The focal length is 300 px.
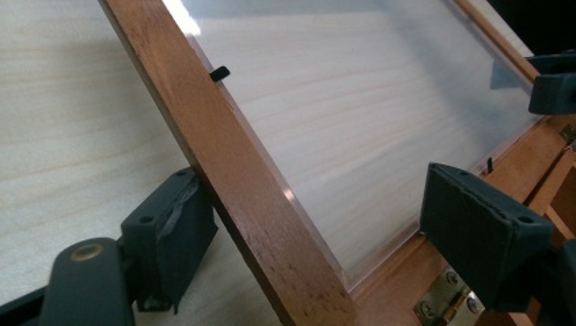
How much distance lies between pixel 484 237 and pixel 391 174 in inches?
4.39

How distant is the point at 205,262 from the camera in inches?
4.36

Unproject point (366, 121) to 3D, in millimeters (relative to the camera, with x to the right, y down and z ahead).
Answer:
(50, -27, 189)

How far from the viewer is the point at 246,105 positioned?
153 millimetres

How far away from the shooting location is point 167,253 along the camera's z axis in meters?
0.07

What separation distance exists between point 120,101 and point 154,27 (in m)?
0.05

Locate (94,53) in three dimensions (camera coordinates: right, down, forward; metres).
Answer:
(-0.086, -0.049, 0.129)

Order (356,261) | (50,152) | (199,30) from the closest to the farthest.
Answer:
(50,152)
(356,261)
(199,30)

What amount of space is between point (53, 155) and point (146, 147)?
0.03m

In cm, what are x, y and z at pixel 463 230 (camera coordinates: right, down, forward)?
(4.4, 1.7, 7.4)

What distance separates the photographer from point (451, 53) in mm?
296

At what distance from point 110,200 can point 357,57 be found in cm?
18.6

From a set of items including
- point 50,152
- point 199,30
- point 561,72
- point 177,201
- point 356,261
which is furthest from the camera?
point 561,72

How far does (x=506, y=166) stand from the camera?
14.0cm

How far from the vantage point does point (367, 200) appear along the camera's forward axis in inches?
6.29

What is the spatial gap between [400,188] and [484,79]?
0.21m

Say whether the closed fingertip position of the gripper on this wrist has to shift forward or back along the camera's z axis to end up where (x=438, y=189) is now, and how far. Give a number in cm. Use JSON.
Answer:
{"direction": "back", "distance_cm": 2.9}

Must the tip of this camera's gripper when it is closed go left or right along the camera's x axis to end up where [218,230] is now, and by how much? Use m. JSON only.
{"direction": "left", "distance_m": 0.035}

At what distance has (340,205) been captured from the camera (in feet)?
0.49

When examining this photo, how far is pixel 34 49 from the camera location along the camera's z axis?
0.390 feet

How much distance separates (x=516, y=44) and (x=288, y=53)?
1.341ft

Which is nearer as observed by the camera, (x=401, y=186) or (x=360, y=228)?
(x=360, y=228)

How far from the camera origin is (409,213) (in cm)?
16.7

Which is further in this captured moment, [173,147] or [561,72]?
[561,72]

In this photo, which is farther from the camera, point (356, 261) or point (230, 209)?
point (356, 261)

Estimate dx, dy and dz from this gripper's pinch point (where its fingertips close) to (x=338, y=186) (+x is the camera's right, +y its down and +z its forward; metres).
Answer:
(0.017, 0.005, 0.042)

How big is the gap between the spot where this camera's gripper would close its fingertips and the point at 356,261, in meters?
0.05
